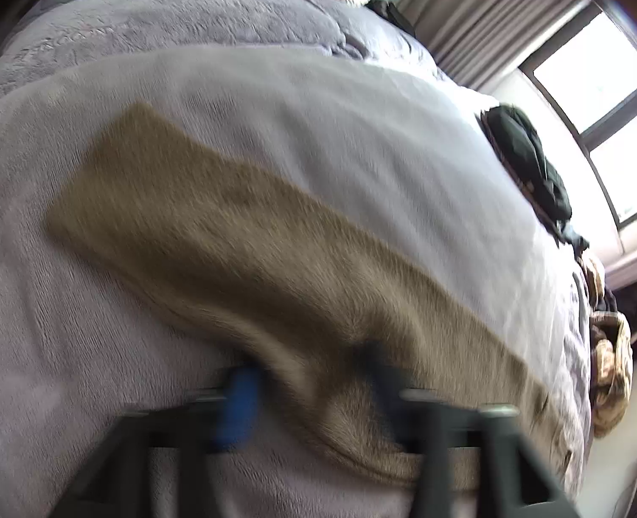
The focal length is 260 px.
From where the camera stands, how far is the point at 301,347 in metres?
0.096

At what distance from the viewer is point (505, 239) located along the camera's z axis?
0.209 m

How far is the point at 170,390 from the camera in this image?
0.070 metres

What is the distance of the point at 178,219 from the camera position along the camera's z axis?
87 mm

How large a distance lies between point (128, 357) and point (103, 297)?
24mm

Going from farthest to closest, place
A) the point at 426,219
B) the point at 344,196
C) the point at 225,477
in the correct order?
the point at 426,219
the point at 344,196
the point at 225,477

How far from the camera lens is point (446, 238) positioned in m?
0.158

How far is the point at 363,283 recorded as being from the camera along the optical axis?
112mm

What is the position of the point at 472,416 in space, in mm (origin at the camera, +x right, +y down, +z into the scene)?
(47, 46, 58)

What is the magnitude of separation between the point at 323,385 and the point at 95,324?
0.090 meters

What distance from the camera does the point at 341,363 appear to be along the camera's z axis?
0.323 feet

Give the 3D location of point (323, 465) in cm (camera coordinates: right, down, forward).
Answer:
(0.2, 8.2, 8.0)

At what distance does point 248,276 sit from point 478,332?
0.150m

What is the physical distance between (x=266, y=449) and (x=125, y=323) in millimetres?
68

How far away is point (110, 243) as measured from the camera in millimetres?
75

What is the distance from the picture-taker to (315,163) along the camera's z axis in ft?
0.432

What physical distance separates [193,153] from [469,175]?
229 millimetres

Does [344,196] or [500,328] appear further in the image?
[500,328]

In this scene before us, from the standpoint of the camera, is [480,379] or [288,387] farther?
[480,379]

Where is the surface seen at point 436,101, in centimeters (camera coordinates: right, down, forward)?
(17.0, -23.1, 30.2)

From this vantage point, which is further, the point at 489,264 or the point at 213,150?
the point at 489,264

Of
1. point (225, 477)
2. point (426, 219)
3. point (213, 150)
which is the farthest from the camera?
point (426, 219)

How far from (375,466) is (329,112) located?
0.645 ft
